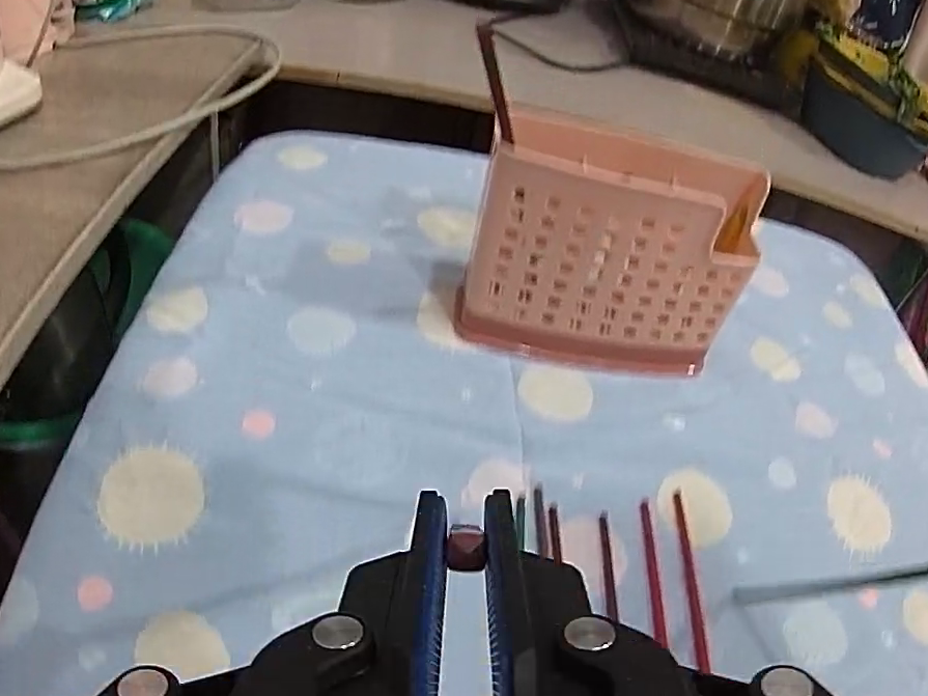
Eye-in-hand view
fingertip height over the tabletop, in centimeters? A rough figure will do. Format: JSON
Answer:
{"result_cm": 19}
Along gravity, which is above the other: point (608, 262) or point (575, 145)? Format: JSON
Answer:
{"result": "point (575, 145)"}
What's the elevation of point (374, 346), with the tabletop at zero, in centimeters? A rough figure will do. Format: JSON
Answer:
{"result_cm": 0}
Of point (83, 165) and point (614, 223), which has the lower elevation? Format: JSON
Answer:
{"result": "point (83, 165)"}
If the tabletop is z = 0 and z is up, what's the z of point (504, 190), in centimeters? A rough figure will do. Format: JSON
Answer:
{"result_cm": 12}
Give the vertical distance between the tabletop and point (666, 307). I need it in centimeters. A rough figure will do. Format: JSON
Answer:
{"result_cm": 6}
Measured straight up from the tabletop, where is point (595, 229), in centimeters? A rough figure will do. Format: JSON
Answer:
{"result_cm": 11}
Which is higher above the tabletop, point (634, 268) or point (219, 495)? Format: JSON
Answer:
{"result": "point (634, 268)"}
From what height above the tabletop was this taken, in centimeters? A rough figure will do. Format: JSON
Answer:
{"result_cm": 31}
